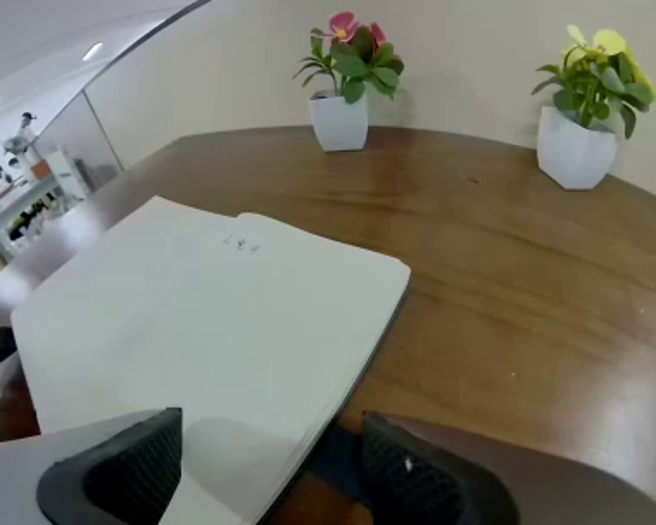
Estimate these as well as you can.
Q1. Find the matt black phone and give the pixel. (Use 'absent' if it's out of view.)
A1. absent

